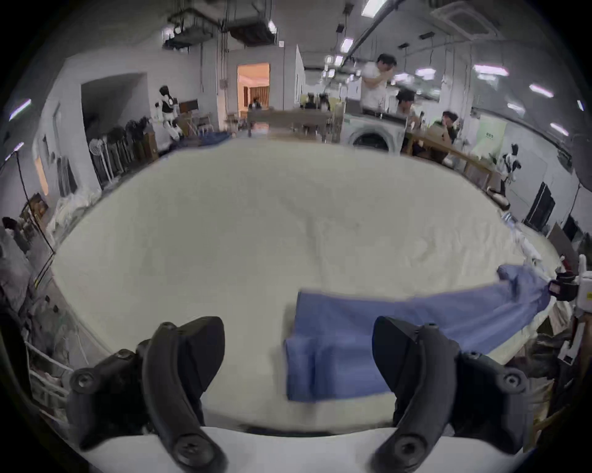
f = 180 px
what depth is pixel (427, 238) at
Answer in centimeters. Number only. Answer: 31.1
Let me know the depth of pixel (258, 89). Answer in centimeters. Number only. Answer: 450.7
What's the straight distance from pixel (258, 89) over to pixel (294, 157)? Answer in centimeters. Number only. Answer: 623.5
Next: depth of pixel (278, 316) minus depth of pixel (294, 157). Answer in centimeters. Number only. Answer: -44.4
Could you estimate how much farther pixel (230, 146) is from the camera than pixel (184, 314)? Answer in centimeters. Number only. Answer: 61.3
